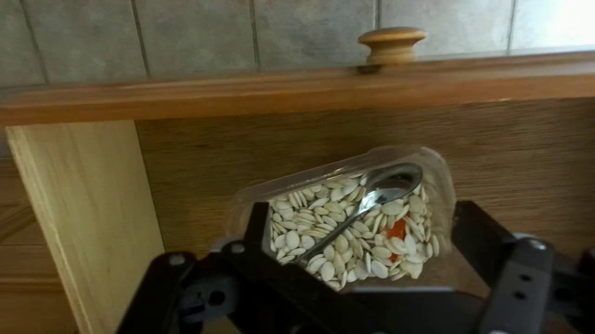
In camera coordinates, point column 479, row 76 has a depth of 18.6 centimetres.
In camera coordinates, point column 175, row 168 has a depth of 35.2 centimetres.
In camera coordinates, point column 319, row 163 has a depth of 33.2 centimetres.
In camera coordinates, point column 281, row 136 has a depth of 32.5 centimetres.
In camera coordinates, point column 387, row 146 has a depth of 31.2 centimetres.
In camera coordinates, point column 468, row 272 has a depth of 34.1 centimetres.
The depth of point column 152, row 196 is 37.2 centimetres.
